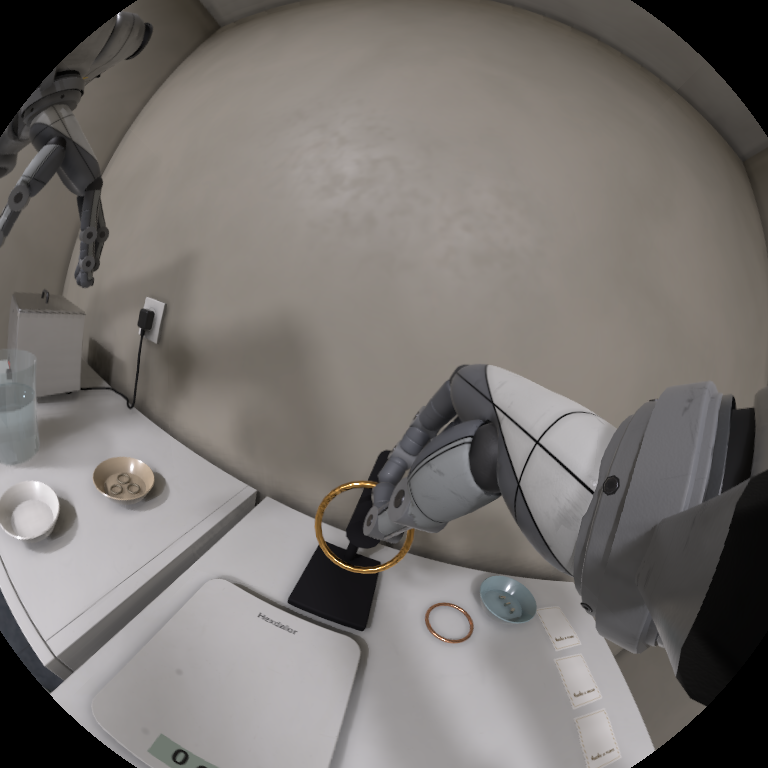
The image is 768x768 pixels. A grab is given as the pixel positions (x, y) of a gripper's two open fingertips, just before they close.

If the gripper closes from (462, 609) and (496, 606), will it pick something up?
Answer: Yes

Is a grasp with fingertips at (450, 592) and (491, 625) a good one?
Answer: No

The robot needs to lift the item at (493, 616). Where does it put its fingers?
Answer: [[466, 602], [507, 635]]

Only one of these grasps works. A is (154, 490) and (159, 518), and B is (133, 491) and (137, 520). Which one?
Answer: B

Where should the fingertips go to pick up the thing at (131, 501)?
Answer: [[105, 506], [153, 503]]

